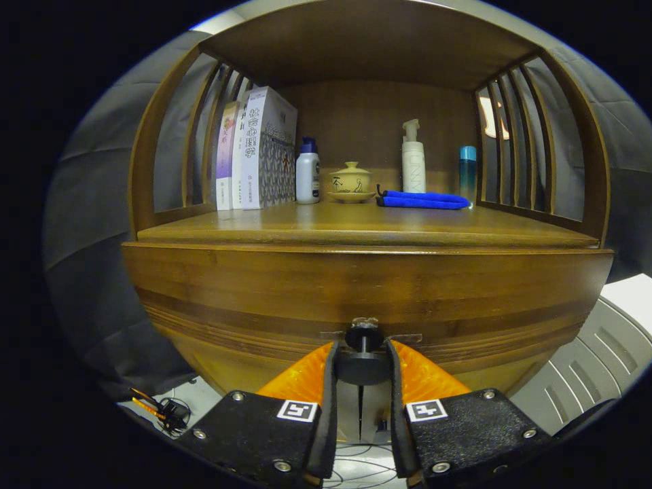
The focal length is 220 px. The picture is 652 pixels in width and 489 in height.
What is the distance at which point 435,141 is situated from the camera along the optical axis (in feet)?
1.321

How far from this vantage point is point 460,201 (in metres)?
0.282

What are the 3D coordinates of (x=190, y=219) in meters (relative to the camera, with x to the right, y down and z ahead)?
(-0.188, -0.040, 0.264)

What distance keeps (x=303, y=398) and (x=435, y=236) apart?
13.6 centimetres

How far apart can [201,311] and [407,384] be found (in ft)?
0.617

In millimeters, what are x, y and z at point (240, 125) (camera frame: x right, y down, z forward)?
(-154, -226, 303)

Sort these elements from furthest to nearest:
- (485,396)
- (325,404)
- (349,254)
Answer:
(349,254) > (325,404) > (485,396)

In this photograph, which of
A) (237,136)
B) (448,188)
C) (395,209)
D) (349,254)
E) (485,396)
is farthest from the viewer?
(448,188)

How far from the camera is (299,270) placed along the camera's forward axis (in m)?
0.150

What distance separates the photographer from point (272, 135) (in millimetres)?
332

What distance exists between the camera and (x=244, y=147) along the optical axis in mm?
301

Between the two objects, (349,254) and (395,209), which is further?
(395,209)

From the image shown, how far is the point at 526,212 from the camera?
0.783ft

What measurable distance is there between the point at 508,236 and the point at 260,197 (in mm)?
316

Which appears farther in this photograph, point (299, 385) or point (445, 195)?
point (445, 195)

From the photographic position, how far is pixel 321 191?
45.6cm

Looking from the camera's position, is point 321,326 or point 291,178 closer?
point 321,326

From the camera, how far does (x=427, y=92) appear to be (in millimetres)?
363

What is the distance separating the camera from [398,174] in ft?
1.443

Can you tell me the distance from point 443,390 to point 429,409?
22 mm

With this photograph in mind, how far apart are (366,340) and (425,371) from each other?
0.051m

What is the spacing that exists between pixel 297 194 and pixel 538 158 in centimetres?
41.0

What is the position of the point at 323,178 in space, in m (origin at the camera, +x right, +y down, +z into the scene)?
(-0.009, -0.164, 0.462)
